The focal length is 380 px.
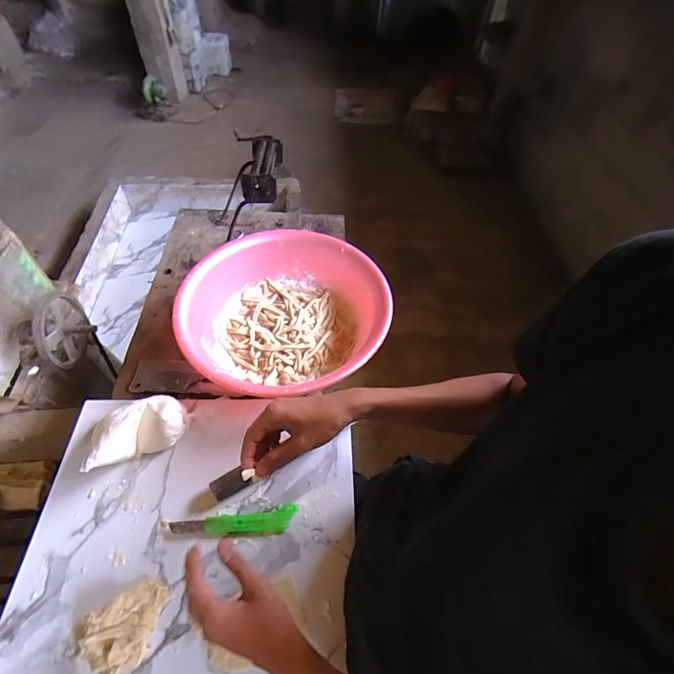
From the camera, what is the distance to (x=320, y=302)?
0.881 metres

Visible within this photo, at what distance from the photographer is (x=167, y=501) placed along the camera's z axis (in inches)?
24.05

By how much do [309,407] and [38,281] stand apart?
101.1 centimetres

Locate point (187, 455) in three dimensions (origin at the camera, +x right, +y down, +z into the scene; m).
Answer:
(-0.257, 0.203, 0.649)

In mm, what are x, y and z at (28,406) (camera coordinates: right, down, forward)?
(-756, 170, 928)

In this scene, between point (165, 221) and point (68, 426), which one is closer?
point (68, 426)

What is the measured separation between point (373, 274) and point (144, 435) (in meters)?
0.546

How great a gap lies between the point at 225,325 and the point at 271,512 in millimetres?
411

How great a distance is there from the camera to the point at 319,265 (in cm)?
91.4

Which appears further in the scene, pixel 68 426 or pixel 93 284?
pixel 93 284

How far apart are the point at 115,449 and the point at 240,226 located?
682 mm

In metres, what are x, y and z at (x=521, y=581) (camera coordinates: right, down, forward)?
(0.119, 0.157, 0.244)

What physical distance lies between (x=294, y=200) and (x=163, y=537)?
2.206 metres

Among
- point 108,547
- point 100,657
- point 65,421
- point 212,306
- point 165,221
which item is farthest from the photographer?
point 165,221

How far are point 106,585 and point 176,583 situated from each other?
97 millimetres

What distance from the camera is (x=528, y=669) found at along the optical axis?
0.722ft

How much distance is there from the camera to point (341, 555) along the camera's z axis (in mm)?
584

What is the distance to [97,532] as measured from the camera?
0.586 meters

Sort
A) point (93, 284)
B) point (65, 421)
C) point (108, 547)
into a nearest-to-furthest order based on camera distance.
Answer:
point (108, 547) < point (65, 421) < point (93, 284)

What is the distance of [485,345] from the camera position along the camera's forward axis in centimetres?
200.8

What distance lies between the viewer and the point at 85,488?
24.49 inches

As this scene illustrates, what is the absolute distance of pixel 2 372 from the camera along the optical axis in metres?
0.893

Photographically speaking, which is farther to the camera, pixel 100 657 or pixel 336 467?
pixel 336 467
